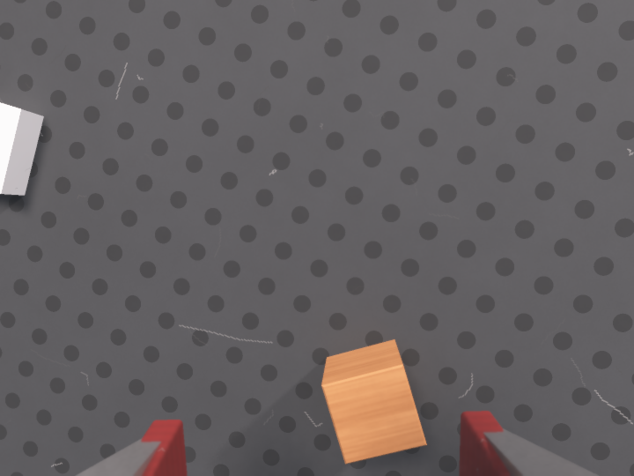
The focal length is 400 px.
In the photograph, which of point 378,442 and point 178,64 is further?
point 178,64

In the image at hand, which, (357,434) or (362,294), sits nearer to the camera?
(357,434)

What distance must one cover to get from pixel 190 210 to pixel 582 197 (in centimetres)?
14.5

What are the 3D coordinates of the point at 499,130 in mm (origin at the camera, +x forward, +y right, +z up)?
(145, 66, 39)

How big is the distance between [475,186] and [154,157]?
4.83 inches

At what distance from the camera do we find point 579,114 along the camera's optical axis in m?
0.142

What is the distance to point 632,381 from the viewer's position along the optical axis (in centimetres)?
14.5

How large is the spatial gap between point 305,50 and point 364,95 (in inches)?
1.09

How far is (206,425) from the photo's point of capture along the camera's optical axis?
0.161 metres

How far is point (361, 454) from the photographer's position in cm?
12.8

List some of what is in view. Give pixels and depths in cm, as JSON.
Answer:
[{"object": "block", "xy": [371, 403], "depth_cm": 12.7}]

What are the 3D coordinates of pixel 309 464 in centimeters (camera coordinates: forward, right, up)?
(15.8, -0.3, -8.9)

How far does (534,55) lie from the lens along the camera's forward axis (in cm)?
14.2

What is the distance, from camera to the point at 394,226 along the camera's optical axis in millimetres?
150

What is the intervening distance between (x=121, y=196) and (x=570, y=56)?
17.4 centimetres

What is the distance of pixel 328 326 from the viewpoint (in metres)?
0.154

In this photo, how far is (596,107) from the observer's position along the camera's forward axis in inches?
5.56

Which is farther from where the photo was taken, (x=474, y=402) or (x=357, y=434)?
(x=474, y=402)
